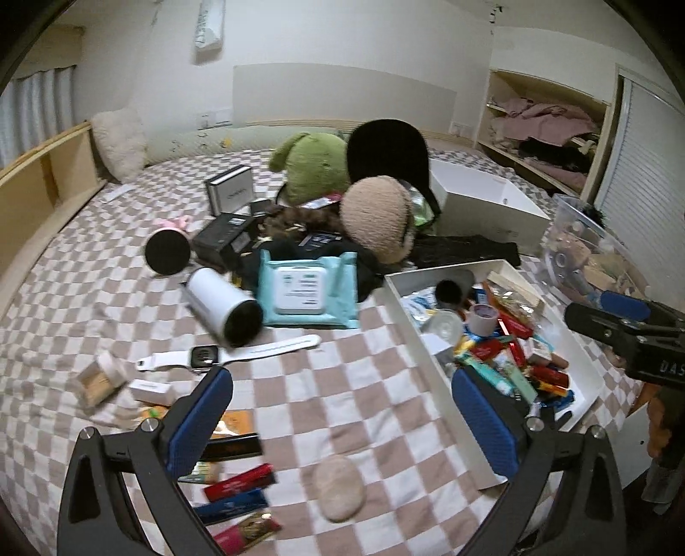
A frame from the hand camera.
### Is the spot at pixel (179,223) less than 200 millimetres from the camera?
nope

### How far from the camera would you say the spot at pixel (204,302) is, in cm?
Around 31.3 centimetres.

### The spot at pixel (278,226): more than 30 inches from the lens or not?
nope

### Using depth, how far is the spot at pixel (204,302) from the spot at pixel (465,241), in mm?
I'd say 502 millimetres.

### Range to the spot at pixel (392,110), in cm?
Estimated at 110.5 centimetres.

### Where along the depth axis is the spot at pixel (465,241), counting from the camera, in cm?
51.0 centimetres or so.

